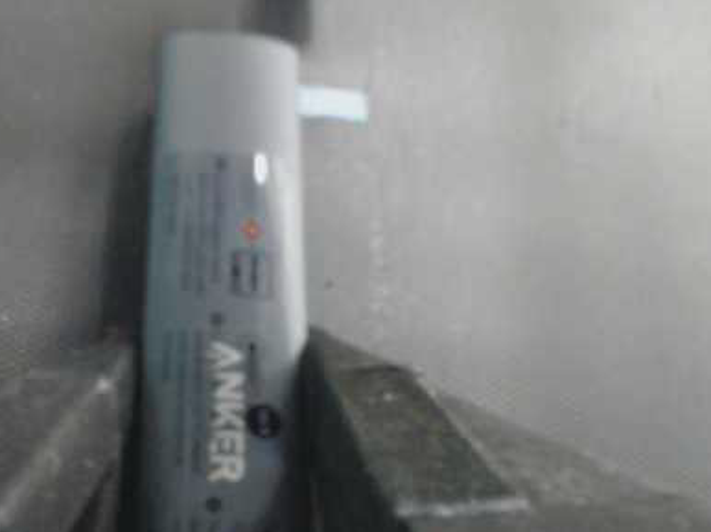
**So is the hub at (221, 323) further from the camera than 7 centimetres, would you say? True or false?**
true

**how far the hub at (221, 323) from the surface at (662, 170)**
approximately 7.6 centimetres

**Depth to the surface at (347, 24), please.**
approximately 17.2 centimetres

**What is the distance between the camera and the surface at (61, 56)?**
approximately 15.5 centimetres

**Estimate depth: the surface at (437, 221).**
approximately 16.7 centimetres

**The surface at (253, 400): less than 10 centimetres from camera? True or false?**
false

